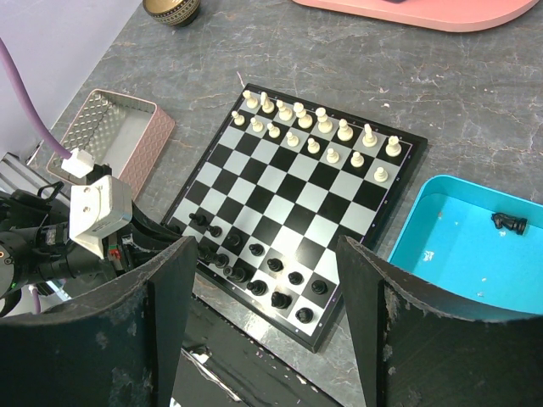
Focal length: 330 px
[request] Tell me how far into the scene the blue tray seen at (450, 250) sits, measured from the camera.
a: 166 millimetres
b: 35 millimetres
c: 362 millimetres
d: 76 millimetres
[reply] c
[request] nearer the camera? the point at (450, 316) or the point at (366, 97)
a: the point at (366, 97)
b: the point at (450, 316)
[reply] b
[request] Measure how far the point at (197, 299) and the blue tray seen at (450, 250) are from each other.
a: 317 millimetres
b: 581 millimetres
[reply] a
